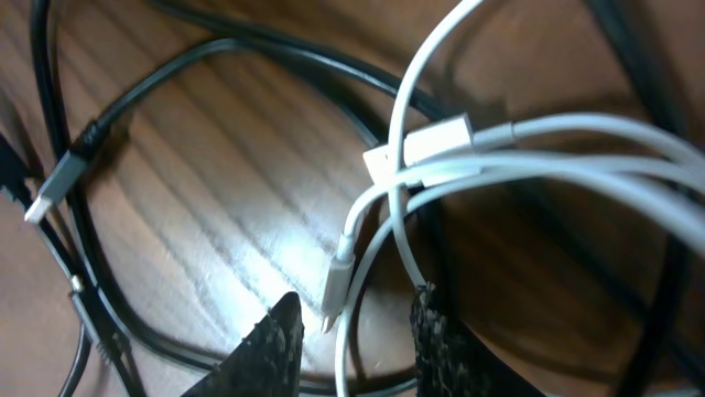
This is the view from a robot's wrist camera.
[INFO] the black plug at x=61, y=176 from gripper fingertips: 0.12 meters
